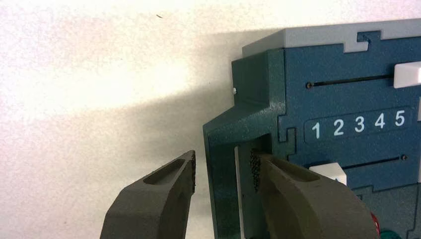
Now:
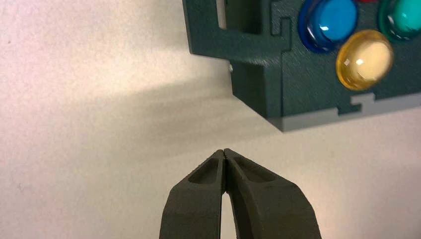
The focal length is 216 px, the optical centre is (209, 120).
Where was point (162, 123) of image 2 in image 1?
out of view
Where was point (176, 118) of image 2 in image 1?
out of view
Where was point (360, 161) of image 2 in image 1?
out of view
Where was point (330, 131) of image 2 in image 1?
out of view
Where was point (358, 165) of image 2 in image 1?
out of view
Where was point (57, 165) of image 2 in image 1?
out of view
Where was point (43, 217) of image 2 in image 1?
out of view
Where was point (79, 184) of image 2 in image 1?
out of view
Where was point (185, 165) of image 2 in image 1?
out of view
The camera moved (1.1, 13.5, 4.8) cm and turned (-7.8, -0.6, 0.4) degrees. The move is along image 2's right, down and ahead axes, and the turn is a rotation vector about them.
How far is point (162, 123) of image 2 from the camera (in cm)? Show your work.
In image 1: out of view, so can't triangulate
Estimated depth ~ 20.7 cm
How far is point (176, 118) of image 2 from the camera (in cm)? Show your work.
In image 1: out of view, so can't triangulate
Estimated depth ~ 20.8 cm
